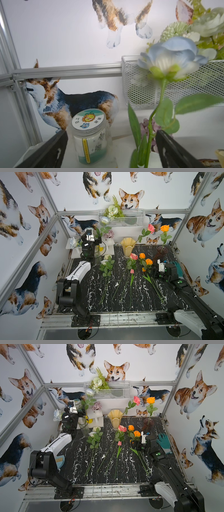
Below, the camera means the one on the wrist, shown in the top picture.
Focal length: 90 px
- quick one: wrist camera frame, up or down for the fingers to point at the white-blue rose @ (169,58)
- Shift up.
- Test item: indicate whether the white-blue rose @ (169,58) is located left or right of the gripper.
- I'd say right.
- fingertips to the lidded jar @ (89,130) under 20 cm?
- Yes
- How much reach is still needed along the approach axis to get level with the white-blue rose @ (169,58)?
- Still 6.9 cm.
